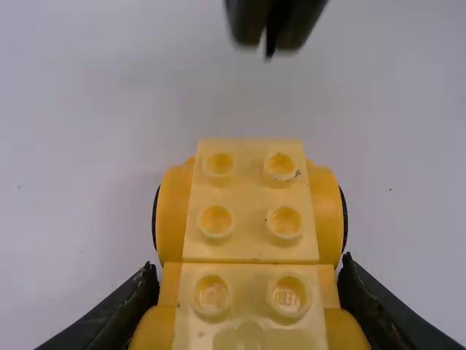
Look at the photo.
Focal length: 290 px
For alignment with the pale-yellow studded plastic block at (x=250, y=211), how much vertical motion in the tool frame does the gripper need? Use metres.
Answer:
up 0.033
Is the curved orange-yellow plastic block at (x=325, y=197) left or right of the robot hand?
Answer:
right
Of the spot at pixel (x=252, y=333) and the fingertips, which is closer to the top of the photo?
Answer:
the fingertips
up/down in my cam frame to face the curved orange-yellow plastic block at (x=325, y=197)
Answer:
up
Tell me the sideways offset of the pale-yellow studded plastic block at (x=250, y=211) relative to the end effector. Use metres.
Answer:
right 0.002
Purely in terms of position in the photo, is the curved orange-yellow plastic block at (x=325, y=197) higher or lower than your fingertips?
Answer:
higher
